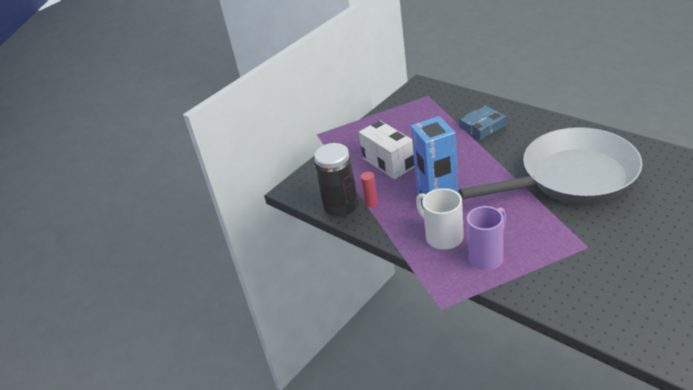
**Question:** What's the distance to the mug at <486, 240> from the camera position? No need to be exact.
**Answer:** 1.3m.

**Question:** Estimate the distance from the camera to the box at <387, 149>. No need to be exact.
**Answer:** 1.5m.

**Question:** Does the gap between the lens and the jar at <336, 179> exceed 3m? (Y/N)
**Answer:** N.

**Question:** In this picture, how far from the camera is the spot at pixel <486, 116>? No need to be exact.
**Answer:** 1.7m.

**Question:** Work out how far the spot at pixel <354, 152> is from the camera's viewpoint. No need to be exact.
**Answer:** 1.7m.

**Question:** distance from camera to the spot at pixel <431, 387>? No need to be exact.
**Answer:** 2.2m.

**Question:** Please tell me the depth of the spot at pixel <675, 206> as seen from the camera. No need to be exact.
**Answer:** 1.4m.

